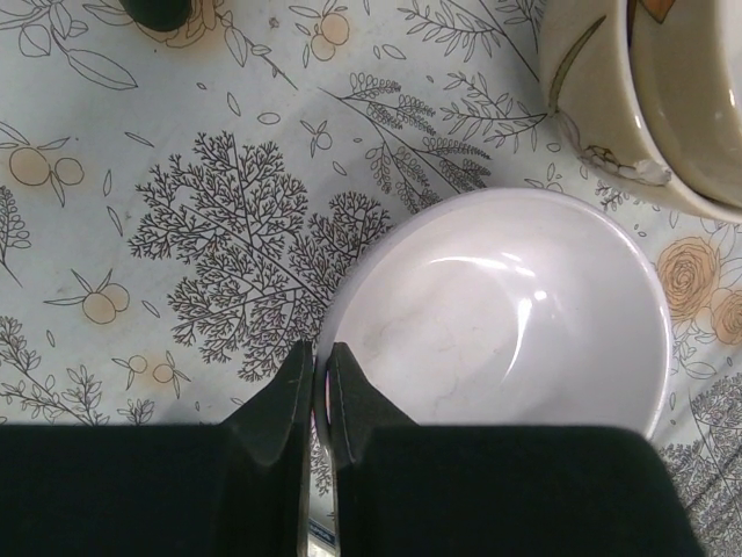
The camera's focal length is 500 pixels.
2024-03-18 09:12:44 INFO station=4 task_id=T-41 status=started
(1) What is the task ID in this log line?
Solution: T-41
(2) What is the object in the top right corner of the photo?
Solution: It is a beige bowl or cup with a painted plant design, with another piece nested inside it.
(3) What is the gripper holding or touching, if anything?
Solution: The rim of a white bowl
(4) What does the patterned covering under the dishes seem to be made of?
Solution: It seems to be made of fabric or a thin plastic sheet.
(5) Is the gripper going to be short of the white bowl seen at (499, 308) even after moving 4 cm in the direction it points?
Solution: Nope
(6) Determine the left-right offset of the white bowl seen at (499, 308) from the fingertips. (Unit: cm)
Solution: right: 6.0
